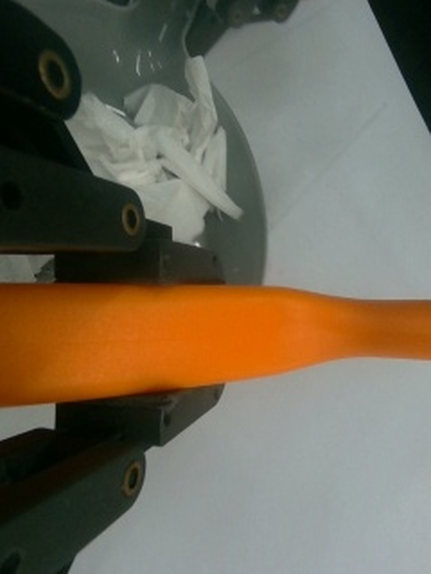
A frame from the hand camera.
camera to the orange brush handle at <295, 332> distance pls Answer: 10.8 centimeters
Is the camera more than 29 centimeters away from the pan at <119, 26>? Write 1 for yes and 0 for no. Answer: 0
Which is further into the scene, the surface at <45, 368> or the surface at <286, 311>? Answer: the surface at <286, 311>
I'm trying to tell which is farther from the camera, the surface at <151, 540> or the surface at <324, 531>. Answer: the surface at <324, 531>
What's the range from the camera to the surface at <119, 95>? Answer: 18.6 centimeters
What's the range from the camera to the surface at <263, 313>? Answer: 9.9 centimeters
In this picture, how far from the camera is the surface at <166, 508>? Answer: 18.6 centimeters
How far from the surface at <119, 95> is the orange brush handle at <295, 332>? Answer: 14.7 centimeters
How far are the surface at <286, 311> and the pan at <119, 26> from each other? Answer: 14.8 centimeters
